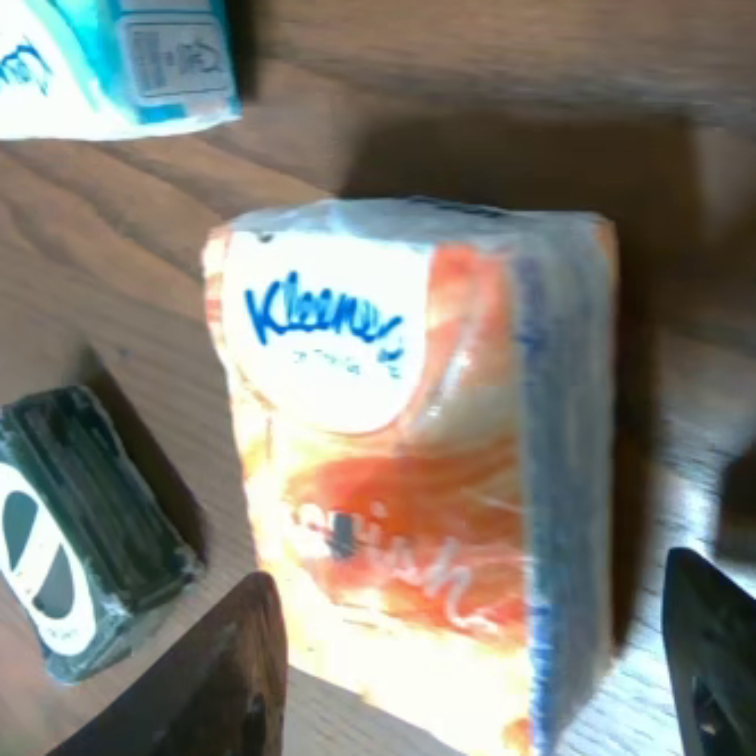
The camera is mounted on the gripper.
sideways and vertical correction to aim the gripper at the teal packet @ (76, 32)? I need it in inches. 2.2 inches left, then 2.7 inches up
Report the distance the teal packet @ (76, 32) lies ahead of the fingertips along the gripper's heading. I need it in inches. 1.8 inches
